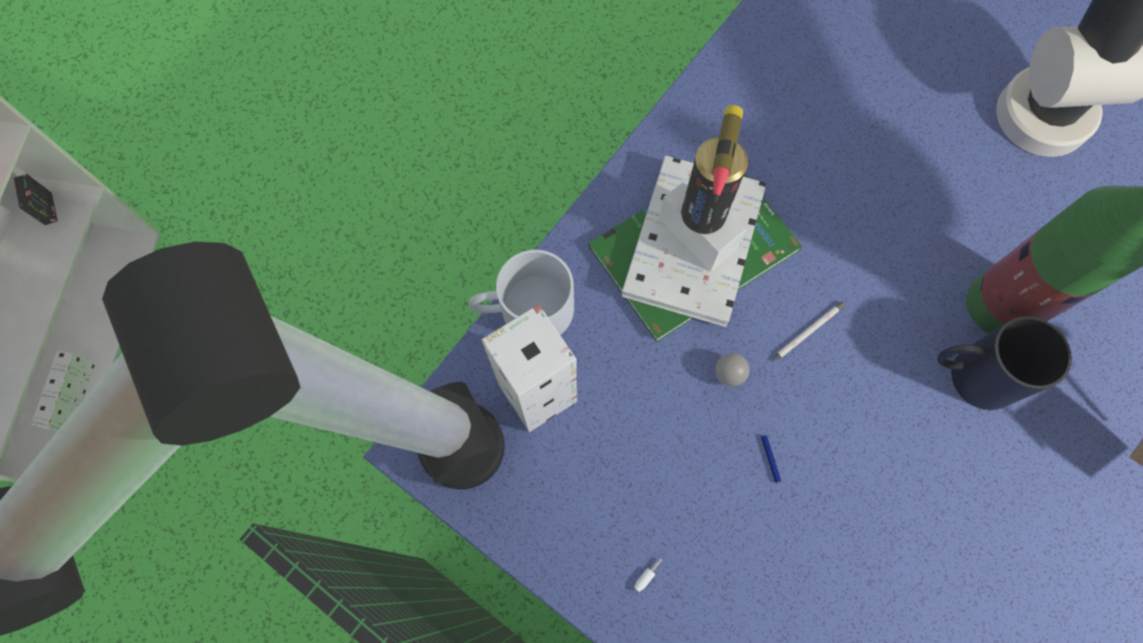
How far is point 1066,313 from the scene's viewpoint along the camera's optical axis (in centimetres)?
102.1

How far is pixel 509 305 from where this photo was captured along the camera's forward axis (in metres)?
1.026

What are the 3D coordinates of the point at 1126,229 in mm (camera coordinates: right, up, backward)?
(513, 85, -766)

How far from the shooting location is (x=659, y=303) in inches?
39.64

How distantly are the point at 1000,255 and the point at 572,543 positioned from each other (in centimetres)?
64.4

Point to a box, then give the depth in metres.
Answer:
[533, 367], 0.806 metres

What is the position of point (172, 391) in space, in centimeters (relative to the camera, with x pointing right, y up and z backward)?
(-19.2, -3.4, -39.9)

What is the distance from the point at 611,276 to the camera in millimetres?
1040

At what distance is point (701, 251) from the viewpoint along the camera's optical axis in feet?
3.234

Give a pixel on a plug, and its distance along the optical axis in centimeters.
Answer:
(647,577), 91.8 centimeters

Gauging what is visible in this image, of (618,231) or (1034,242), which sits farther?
(618,231)

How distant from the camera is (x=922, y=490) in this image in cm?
95.6

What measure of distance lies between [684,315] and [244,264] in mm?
641

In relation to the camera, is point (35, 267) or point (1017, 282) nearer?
point (1017, 282)

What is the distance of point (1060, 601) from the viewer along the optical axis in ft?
3.009

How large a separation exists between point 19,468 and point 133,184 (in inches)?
28.11

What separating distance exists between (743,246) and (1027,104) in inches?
16.87

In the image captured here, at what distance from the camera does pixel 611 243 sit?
3.409 ft

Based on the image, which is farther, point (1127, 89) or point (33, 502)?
point (1127, 89)
